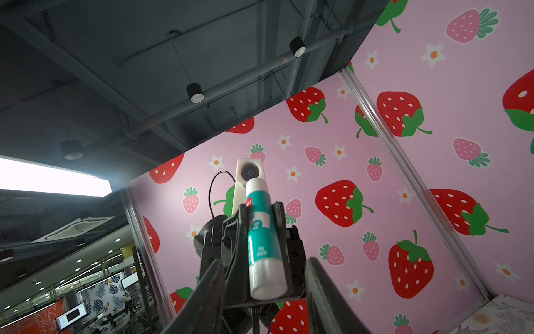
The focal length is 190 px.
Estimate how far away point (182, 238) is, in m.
0.68
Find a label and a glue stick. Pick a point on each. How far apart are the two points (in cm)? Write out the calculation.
Label: pixel (264, 246), depth ~ 10.7 cm
Glue stick: pixel (266, 265), depth ~ 9.9 cm
Offset in the image plane ~ 0.6 cm
Depth offset = 10.7 - 9.9 = 0.8 cm
Distance = sqrt(offset in the image plane**2 + depth offset**2) = sqrt(0.6**2 + 0.8**2) = 1.0 cm
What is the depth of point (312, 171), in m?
0.74
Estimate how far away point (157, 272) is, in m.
0.65
